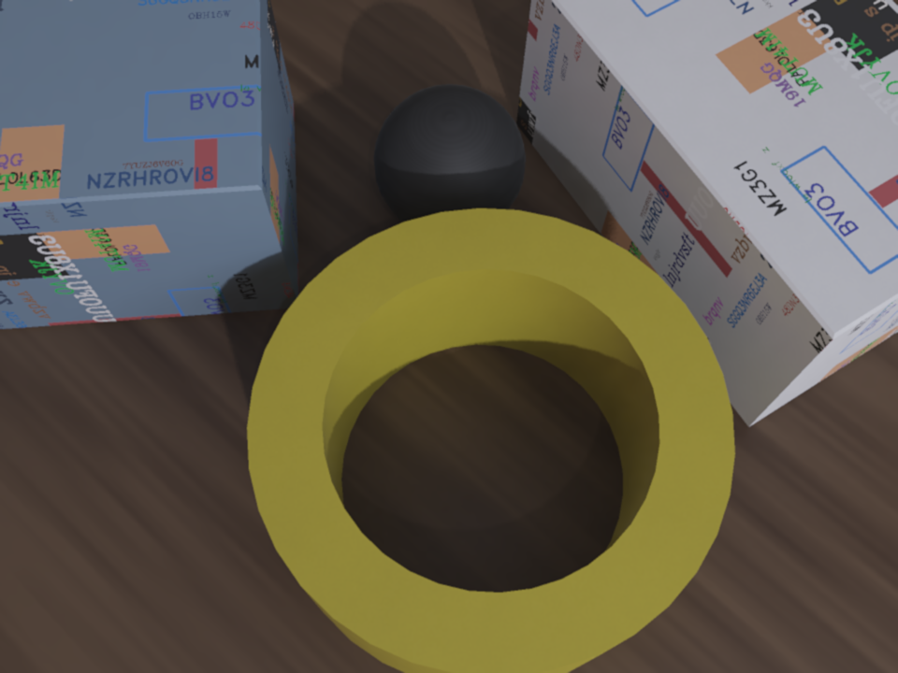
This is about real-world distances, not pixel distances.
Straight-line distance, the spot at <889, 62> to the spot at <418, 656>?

approx. 0.179m

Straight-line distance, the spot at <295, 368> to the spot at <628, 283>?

approx. 0.081m

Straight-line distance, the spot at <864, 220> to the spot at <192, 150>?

approx. 0.154m

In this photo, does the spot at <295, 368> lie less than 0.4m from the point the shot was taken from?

yes

